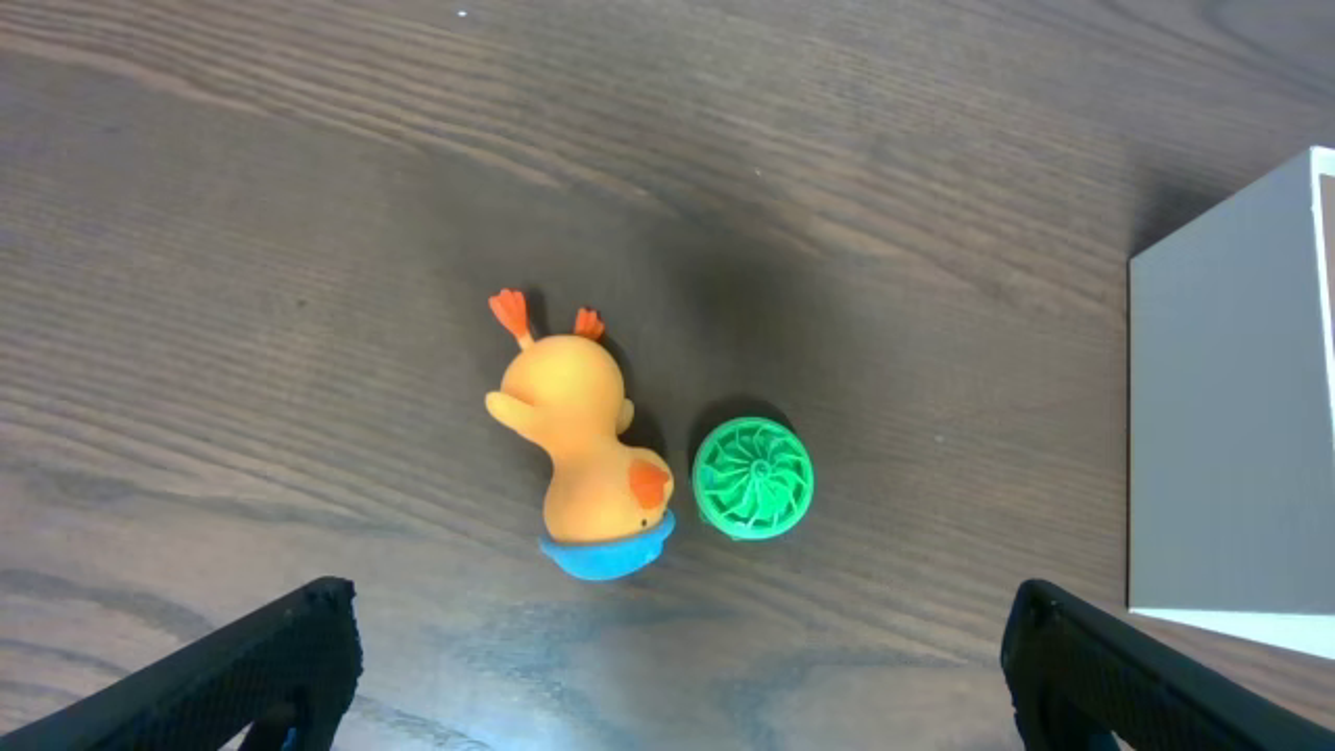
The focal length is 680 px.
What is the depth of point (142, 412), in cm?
29.5
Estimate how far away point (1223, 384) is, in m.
0.28
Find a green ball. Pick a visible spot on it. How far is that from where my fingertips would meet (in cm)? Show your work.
Where the fingertips would meet: pixel (665, 616), depth ~ 9.5 cm
Green ball: pixel (754, 472), depth ~ 28.2 cm
Ahead = object depth - fingertip depth = 28.2 - 9.5 = 18.7 cm
Right of the fingertips ~ 3.5 cm
Down from the fingertips ~ 0.6 cm
Straight-line distance = sqrt(ahead**2 + right**2 + down**2) = sqrt(18.7**2 + 3.5**2 + 0.6**2) = 19.0 cm
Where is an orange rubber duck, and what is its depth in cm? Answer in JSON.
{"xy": [564, 405], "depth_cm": 26.8}
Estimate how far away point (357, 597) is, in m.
0.28
